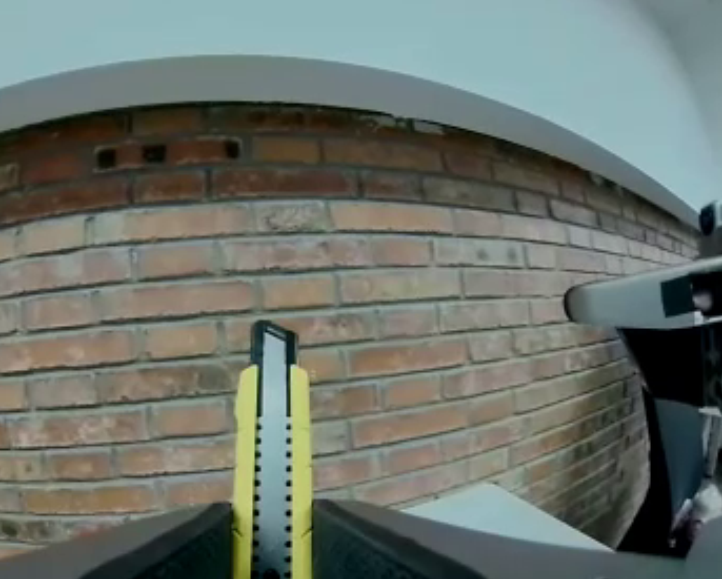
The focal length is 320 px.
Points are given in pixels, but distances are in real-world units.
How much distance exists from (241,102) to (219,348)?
1.303 feet

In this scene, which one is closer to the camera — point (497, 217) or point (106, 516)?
point (106, 516)

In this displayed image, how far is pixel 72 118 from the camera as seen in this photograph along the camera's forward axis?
1.142ft

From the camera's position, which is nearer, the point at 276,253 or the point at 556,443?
the point at 276,253

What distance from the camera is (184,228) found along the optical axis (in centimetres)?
40.5

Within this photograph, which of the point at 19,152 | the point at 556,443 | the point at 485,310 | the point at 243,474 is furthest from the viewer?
the point at 556,443

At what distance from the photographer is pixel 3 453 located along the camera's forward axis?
22.8 centimetres

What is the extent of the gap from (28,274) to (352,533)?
522mm

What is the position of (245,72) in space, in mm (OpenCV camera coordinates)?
(-130, -288, 366)

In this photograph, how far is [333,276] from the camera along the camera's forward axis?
0.490 meters

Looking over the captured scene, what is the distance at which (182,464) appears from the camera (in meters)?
0.351

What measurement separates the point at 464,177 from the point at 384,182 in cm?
18.1

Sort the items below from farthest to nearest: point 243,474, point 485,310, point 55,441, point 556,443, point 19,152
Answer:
point 556,443 → point 485,310 → point 19,152 → point 55,441 → point 243,474

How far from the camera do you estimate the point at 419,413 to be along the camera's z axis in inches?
20.63

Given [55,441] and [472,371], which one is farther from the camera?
[472,371]

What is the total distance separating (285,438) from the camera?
0.325ft

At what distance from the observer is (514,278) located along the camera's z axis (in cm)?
65.2

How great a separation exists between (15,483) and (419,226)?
0.785 meters

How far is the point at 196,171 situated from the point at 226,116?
10.9cm

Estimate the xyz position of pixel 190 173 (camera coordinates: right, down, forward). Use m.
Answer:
(-0.239, -0.181, 0.419)

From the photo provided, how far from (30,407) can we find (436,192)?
2.468 ft

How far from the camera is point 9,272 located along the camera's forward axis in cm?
28.1

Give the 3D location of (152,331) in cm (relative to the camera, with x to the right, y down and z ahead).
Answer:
(-27.9, 5.0, 36.5)
